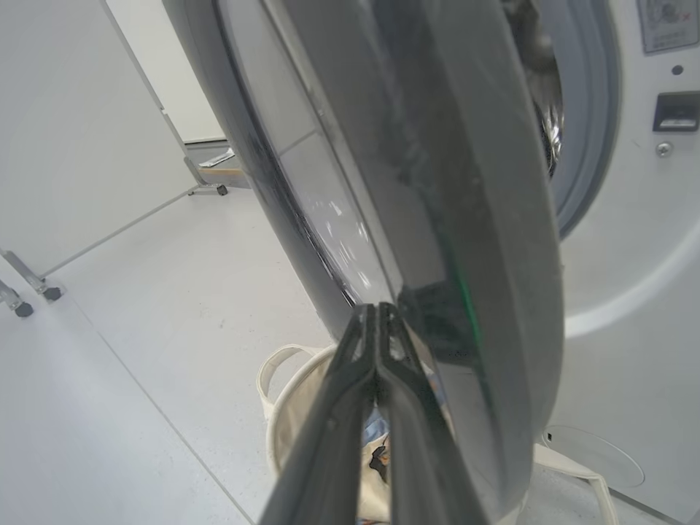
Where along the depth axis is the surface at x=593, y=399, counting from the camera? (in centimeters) That's 33.7 centimeters.
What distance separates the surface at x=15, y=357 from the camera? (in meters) About 1.313 meters.
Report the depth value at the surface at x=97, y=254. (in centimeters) That's 197.7 centimeters.
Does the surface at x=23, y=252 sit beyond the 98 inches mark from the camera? Nope
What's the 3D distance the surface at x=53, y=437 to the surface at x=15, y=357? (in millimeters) Approximately 618 millimeters.
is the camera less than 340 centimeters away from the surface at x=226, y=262 Yep
